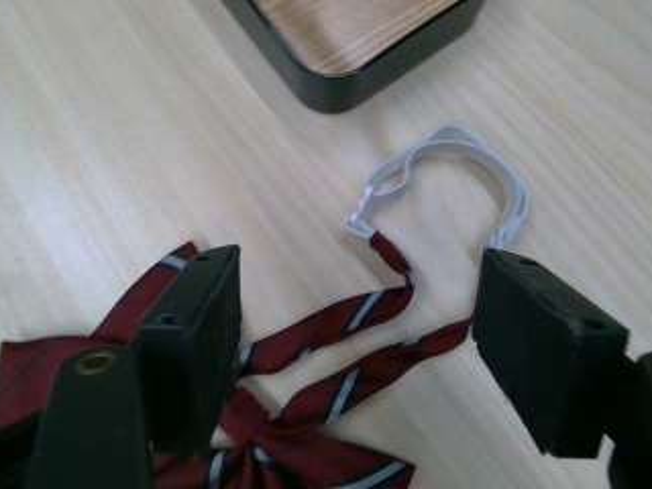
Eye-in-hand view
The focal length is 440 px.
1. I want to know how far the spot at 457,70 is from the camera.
Its depth is about 19.9 cm.
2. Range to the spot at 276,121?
The camera is 19.3 cm from the spot at 276,121.
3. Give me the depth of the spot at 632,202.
About 18.9 cm from the camera.
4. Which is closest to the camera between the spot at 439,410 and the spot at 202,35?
The spot at 439,410.
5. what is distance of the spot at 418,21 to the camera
It's 19.2 cm away.
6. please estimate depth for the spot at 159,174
Looks like 18.7 cm.
